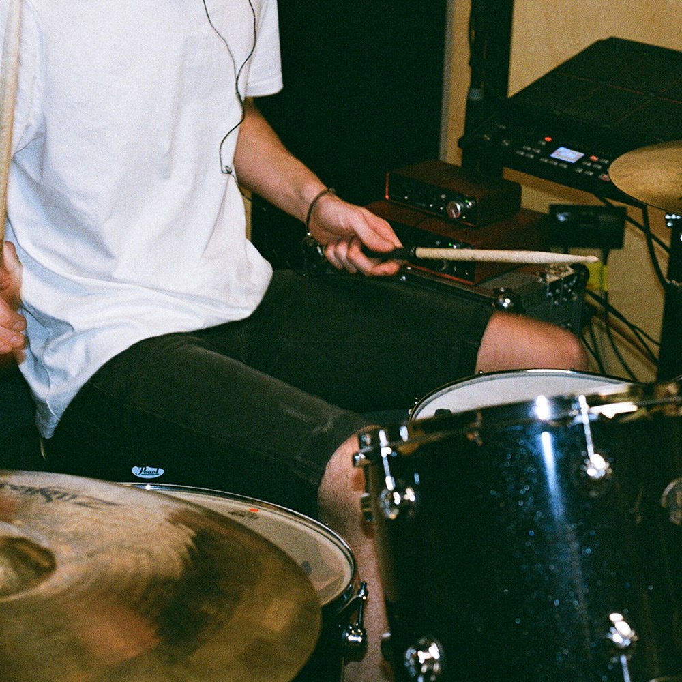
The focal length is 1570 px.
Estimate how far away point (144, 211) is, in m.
2.12
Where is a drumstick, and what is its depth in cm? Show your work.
Location: (479, 254)
Endpoints: (363, 250), (598, 258)
Size in pixels = sqrt((598 - 363)**2 + (258 - 250)**2) = 235 px
Real size ~ 33.0 cm
Distance from the camera = focal length * real size / size in pixels = 1570 * 33.0 / 235 = 220.5 cm
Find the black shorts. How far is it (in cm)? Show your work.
Location: (267, 387)
Endpoints: (49, 462), (489, 315)
Size in pixels = sqrt((489 - 49)**2 + (462 - 315)**2) = 464 px
Real size ~ 60.1 cm
Distance from the camera = focal length * real size / size in pixels = 1570 * 60.1 / 464 = 203.4 cm
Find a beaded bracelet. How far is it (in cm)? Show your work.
Location: (314, 202)
Endpoints: (305, 230), (329, 187)
Size in pixels = sqrt((329 - 305)**2 + (230 - 187)**2) = 49 px
Real size ~ 7.4 cm
Distance from the camera = focal length * real size / size in pixels = 1570 * 7.4 / 49 = 237.1 cm
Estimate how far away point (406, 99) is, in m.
3.28
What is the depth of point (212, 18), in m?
2.19
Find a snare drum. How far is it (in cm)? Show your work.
Location: (508, 390)
Endpoints: (412, 408), (623, 380)
Size in pixels = sqrt((623 - 412)**2 + (408 - 380)**2) = 213 px
Real size ~ 27.7 cm
Distance from the camera = focal length * real size / size in pixels = 1570 * 27.7 / 213 = 204.2 cm
